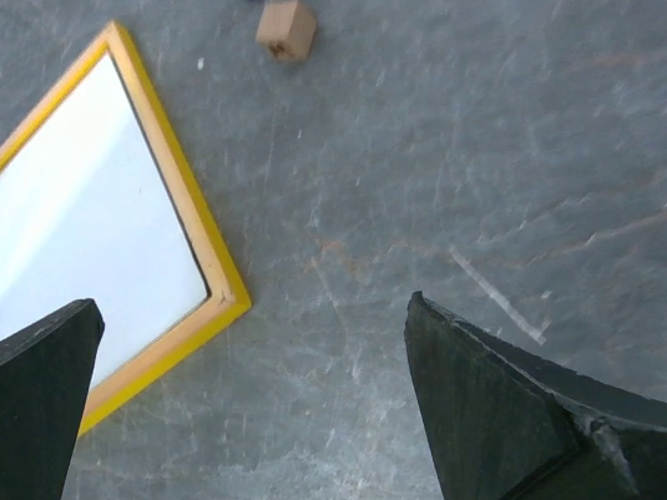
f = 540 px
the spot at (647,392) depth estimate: 0.263 m
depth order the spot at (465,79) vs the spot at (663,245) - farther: the spot at (465,79)
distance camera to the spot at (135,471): 0.379 m
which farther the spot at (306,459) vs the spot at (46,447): the spot at (306,459)
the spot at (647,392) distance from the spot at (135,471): 0.324 m
